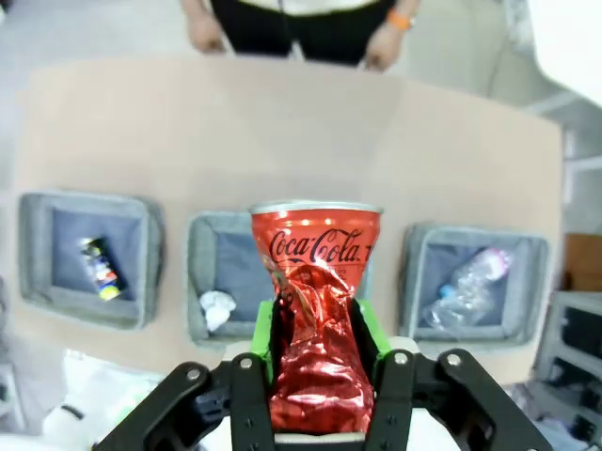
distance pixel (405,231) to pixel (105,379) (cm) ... 77.1
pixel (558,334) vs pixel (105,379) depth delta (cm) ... 76.0
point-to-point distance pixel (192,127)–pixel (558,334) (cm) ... 200.6
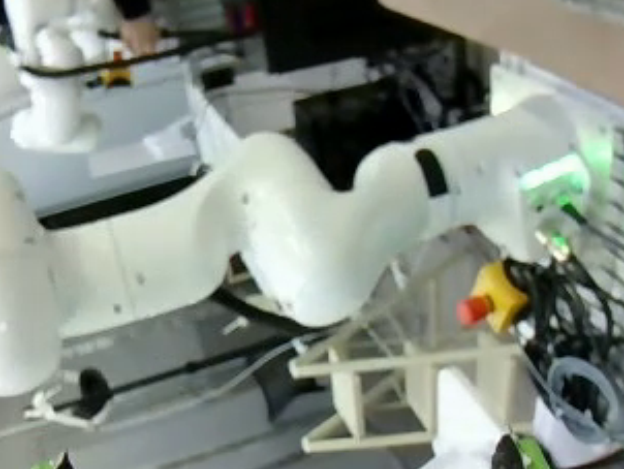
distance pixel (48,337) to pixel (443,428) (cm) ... 71.6
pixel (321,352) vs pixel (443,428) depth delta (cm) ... 130.1
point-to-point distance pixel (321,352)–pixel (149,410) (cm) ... 179.1
